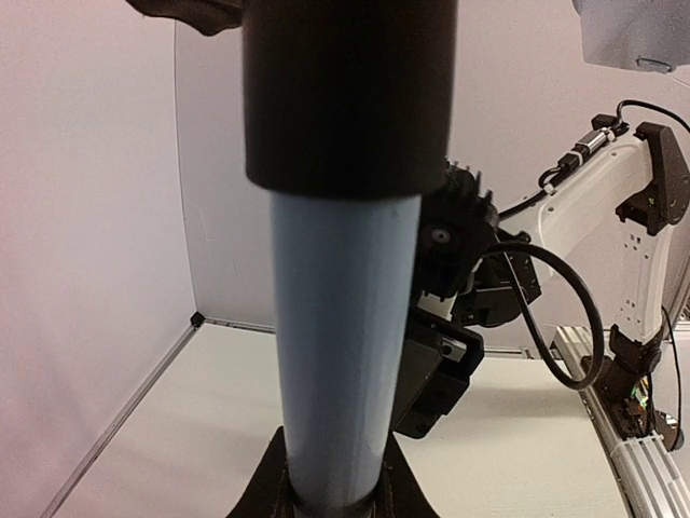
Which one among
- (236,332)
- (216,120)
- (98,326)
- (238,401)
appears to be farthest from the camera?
(236,332)

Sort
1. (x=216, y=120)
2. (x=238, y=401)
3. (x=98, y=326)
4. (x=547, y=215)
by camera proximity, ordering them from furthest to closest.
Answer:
(x=216, y=120)
(x=238, y=401)
(x=98, y=326)
(x=547, y=215)

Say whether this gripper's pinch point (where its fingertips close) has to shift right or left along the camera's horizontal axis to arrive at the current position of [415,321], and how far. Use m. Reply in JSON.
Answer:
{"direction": "right", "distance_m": 0.041}

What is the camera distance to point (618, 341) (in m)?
0.436

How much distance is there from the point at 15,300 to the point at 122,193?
0.750 ft

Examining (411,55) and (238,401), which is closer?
(411,55)

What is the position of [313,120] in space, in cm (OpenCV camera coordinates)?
(-0.2, -1.5, 3.9)

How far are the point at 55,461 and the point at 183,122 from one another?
569mm

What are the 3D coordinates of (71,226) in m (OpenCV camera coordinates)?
(-0.324, -0.033, 0.373)

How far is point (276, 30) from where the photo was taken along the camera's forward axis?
1.47 inches

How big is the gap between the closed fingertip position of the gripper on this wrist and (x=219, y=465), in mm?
401

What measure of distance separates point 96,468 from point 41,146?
0.405 meters

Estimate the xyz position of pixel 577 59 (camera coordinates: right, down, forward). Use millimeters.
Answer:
(401, -319, 460)

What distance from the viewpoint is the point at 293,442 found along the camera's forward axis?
6.2cm

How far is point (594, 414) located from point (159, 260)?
77.0cm

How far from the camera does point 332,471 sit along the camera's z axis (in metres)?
0.062

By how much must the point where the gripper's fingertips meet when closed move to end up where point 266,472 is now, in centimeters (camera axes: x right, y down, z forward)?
(-1.4, -0.6, -2.4)

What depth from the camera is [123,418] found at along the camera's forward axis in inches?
17.77

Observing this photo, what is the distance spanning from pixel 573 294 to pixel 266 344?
59.4cm

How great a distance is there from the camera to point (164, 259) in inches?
23.50

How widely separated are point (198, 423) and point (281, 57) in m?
0.532

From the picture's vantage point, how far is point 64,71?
31.5 centimetres

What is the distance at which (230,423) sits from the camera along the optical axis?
0.468 m

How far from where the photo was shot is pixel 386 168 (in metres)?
0.041

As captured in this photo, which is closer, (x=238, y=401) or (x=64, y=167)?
(x=64, y=167)

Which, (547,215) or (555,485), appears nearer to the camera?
(547,215)

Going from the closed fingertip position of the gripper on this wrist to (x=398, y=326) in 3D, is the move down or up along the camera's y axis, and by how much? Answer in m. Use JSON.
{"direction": "up", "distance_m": 0.042}
